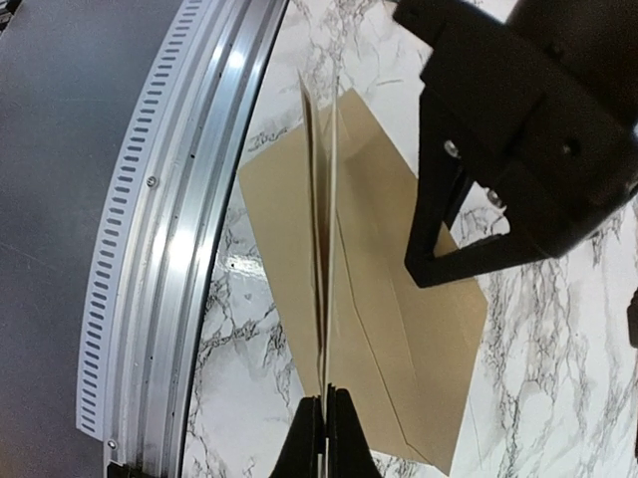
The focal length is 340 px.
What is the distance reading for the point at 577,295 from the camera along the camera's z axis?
28.0 cm

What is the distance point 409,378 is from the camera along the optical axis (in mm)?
164

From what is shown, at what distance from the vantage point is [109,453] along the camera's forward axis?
272 millimetres

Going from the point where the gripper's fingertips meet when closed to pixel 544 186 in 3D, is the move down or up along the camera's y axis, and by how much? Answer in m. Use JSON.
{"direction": "up", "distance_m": 0.061}

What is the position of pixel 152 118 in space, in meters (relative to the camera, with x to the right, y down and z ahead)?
(-0.161, -0.121, 0.311)

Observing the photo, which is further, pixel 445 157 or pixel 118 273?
pixel 118 273

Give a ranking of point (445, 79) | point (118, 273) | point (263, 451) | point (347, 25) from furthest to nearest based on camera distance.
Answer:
point (347, 25) → point (118, 273) → point (263, 451) → point (445, 79)

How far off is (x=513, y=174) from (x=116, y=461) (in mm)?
410

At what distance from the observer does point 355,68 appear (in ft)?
1.016

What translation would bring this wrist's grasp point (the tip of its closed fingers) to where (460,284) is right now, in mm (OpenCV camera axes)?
(58, -33, 34)

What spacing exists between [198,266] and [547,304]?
335mm

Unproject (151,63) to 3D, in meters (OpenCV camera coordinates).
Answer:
(-0.176, -0.192, 0.319)

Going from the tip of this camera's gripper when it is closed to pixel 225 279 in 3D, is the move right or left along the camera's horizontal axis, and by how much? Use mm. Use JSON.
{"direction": "left", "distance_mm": 74}

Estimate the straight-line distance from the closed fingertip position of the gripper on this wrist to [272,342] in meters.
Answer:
0.194

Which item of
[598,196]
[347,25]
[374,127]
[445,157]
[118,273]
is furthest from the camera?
[347,25]

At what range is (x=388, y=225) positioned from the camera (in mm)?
154

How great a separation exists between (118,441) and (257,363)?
0.603ft

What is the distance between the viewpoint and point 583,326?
27.6 centimetres

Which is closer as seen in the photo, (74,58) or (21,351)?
(21,351)

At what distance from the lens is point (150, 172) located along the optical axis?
0.304 metres

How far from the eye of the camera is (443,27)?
0.059 m

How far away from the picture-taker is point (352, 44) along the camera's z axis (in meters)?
0.313

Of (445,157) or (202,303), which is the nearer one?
(445,157)

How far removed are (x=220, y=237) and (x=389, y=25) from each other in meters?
0.281

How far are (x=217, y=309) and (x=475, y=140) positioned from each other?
252mm

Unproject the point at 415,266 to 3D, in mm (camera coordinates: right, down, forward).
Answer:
(44, 12, 141)

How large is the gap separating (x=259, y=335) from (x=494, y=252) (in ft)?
0.739
